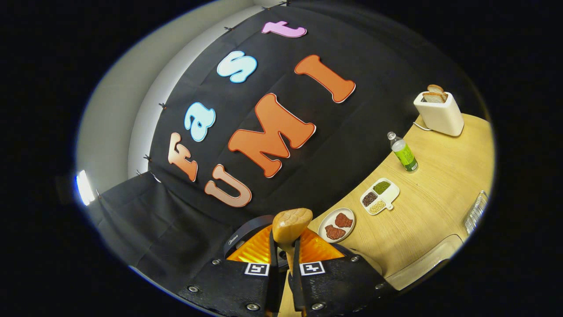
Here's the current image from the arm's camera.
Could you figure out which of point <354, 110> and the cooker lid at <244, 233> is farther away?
point <354, 110>
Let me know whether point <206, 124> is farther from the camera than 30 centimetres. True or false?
true
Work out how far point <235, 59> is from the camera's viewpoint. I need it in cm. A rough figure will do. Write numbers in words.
fifty-two centimetres
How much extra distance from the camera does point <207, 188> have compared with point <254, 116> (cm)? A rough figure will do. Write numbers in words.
twenty-two centimetres
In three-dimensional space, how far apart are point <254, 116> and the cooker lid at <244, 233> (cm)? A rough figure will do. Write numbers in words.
fifty-seven centimetres
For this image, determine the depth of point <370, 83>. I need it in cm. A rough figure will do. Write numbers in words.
forty-eight centimetres
